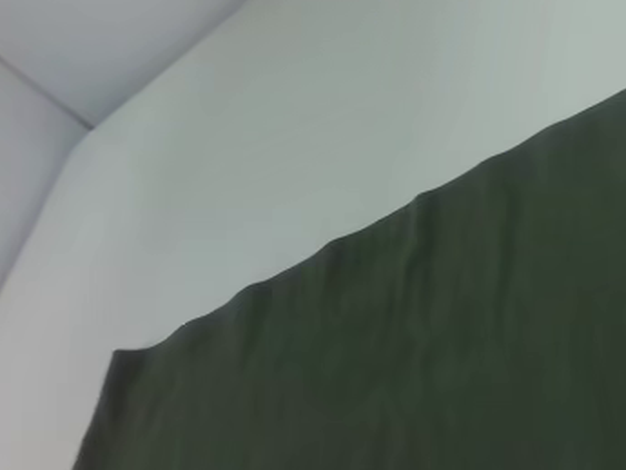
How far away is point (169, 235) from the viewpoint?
82.0cm

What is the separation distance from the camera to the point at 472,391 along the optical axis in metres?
0.430

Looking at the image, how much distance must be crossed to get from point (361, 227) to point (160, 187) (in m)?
0.357

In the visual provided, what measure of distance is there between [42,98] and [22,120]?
0.043m

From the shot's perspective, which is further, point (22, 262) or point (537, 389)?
point (22, 262)

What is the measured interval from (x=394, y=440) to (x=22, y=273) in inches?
27.78

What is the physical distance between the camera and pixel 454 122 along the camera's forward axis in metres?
0.579

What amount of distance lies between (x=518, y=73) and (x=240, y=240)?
231 mm

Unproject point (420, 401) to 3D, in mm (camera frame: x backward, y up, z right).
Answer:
(-453, -68, 44)

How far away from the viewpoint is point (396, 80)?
26.46 inches

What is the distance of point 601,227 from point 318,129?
12.55 inches

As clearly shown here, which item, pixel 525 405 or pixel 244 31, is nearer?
pixel 525 405

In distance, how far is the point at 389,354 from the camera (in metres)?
0.492

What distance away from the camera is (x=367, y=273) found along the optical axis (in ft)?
1.809

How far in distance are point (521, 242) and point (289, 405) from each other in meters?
0.144

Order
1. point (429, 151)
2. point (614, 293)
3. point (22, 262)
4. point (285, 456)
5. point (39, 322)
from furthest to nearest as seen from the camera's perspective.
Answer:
point (22, 262), point (39, 322), point (429, 151), point (285, 456), point (614, 293)

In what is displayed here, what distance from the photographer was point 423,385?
0.458 meters

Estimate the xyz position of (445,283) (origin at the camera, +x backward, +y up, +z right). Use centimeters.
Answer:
(-49.1, -2.2, 5.9)

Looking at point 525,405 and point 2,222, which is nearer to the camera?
point 525,405

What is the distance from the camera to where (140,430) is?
647 mm

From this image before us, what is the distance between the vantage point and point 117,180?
102.5cm

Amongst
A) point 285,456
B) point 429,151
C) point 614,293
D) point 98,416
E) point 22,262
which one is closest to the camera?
point 614,293

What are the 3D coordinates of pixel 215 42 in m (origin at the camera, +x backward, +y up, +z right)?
(-1.065, 0.187, -0.095)
